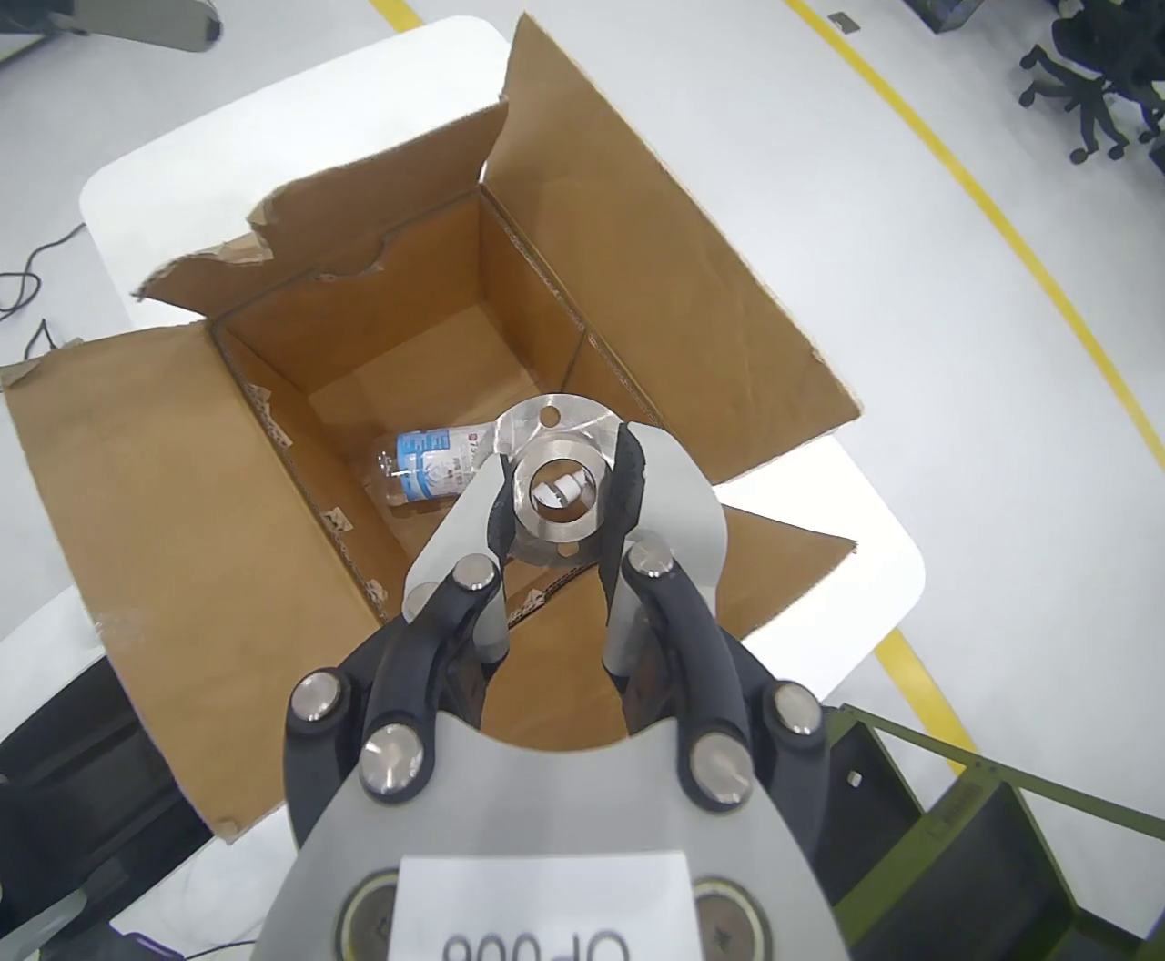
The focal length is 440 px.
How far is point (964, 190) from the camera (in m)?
1.486
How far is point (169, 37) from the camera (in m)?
1.188
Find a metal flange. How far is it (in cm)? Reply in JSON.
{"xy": [521, 429], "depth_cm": 13.1}
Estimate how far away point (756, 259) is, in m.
1.288
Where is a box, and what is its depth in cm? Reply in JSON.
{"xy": [637, 271], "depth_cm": 27.4}
